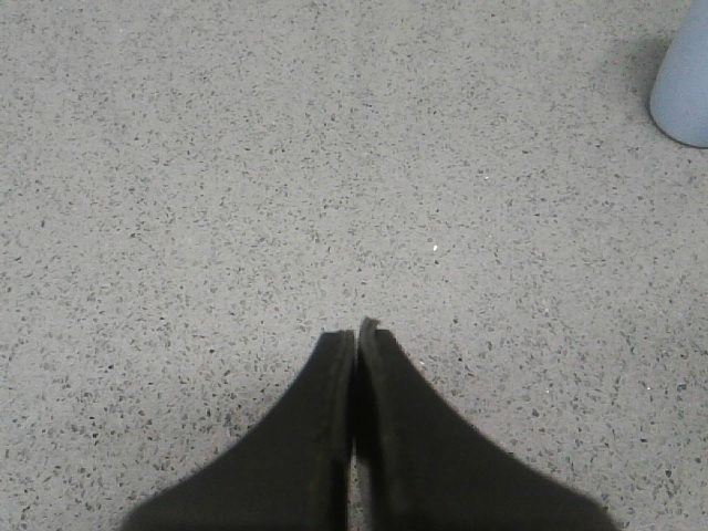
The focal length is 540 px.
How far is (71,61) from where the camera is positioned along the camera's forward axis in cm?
34.6

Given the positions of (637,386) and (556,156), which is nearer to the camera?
(637,386)

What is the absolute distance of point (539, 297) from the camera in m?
0.278

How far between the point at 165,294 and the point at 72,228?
66mm

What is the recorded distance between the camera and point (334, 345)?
111 millimetres

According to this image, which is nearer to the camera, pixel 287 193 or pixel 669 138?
pixel 287 193

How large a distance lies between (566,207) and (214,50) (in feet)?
0.788

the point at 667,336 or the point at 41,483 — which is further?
the point at 667,336

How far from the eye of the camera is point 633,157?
323 mm

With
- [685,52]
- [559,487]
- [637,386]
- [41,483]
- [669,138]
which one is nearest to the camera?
[559,487]

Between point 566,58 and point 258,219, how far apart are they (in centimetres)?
23.1

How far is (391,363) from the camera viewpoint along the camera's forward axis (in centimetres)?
10.2

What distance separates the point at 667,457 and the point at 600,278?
0.088 m

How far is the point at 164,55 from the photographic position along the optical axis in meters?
0.351

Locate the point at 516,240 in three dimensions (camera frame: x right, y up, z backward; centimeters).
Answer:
(8.7, 0.0, -29.4)

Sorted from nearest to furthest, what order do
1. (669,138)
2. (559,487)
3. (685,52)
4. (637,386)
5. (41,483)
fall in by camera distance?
(559,487)
(41,483)
(637,386)
(685,52)
(669,138)

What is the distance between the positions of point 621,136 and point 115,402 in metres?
0.313

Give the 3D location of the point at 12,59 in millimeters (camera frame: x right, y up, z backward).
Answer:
(-217, 115, -346)

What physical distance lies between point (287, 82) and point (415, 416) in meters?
0.295

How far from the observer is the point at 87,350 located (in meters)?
0.259

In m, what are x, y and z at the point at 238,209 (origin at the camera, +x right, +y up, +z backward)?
(-0.064, 0.017, -0.298)

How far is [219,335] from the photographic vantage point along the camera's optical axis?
0.865 feet

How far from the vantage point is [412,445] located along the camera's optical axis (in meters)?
0.073
